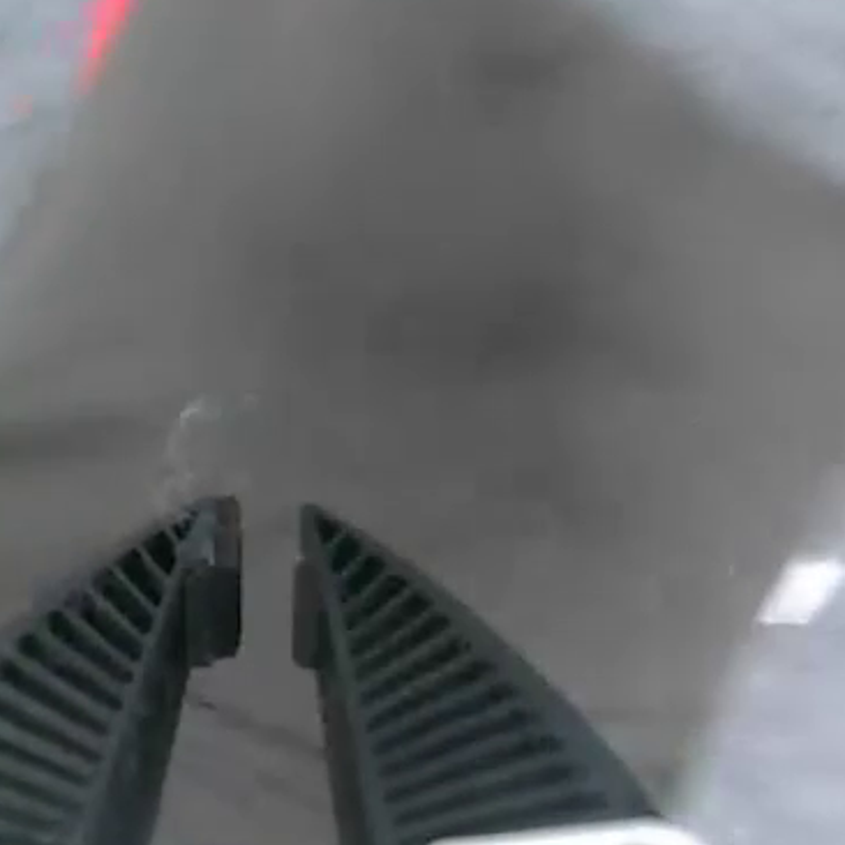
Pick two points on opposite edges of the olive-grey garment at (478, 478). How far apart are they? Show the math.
Physical span ≈ 20.6 cm
Edge pixels: (13, 237), (750, 620)
Span in the image = sqrt((750 - 13)^2 + (620 - 237)^2) = 831 px
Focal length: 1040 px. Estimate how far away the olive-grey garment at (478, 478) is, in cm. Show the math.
Depth = focal length * physical span / span in the image = 1040 * 20.6 / 831 = 25.8 cm
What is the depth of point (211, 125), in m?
0.238
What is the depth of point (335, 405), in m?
0.243
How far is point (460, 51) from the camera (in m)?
0.254
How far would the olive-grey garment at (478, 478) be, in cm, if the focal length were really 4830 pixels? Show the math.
Depth = focal length * physical span / span in the image = 4830 * 20.6 / 831 = 119.7 cm
